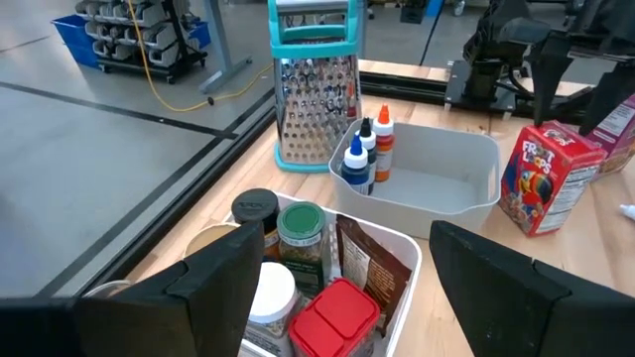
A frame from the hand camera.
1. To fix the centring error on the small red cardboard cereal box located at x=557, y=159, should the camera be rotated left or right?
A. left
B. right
B.
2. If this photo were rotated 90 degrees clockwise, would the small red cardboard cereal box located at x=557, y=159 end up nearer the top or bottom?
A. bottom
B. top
A.
